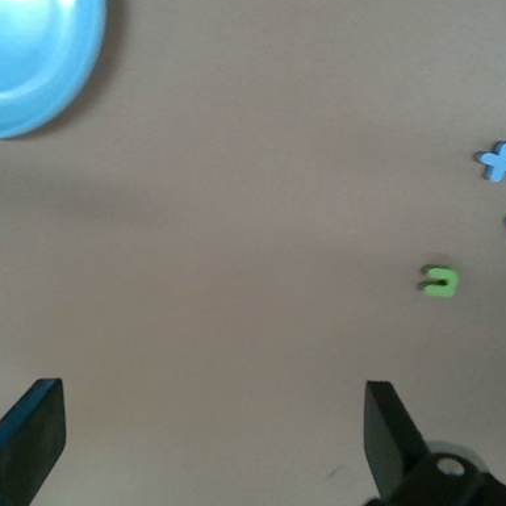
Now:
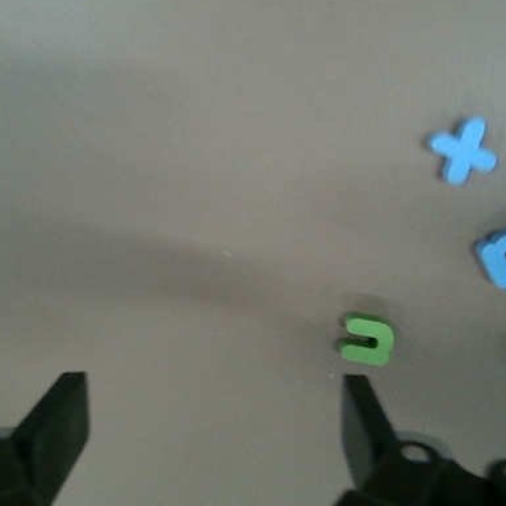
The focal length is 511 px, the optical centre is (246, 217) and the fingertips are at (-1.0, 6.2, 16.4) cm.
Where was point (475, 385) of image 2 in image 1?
out of view
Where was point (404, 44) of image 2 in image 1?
[461, 96]
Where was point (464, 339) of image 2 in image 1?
[500, 277]
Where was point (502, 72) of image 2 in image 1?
out of view
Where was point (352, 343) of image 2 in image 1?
[431, 284]
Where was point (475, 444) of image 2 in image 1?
out of view
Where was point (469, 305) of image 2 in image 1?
[504, 255]
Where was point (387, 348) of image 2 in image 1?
[453, 285]
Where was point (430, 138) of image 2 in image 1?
[479, 155]
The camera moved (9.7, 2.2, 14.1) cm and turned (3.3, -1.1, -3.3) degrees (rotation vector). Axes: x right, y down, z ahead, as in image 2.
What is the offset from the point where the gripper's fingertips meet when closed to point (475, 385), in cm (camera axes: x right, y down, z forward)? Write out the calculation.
Same point in image 1: out of view, so can't triangulate
Depth by eye: about 26.1 cm
Right of the camera: about 11.8 cm
Down from the camera: about 8.7 cm
Offset = (right, down, depth) - fingertips = (11.8, 8.7, 26.1) - (-1.0, 6.2, 16.4) = (12.8, 2.5, 9.7) cm
Between the fingers? no
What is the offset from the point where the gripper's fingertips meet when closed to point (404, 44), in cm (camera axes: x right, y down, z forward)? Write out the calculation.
Same point in image 1: (461, 96)
Lens distortion: small
With the camera's turn undone = (461, 96) rotated by (-3.3, 1.1, 3.3) degrees = (476, 139)
Disparity in y = 139 - 44 = 95 px
Pixels from centre = 139 - 217 = -78 px
Depth = (focal length * move down - pixels from centre * move ahead) / disparity = (511 * 2.2 - (-78) * 14.1) / 95 = (1124.2 - (-1099.8)) / 95 = 2224 / 95 = 23.4 cm
Right of the camera = (x - centre x) * depth / focal length = (404 - 246) * 23.4 / 511 = 7.2 cm
Down from the camera = (y - centre y) * depth / focal length = (44 - 217) * 23.4 / 511 = -7.9 cm
Offset = (right, down, depth) - fingertips = (7.2, -7.9, 23.4) - (-1.0, 6.2, 16.4) = (8.2, -14.1, 7.0) cm
Between the fingers? no
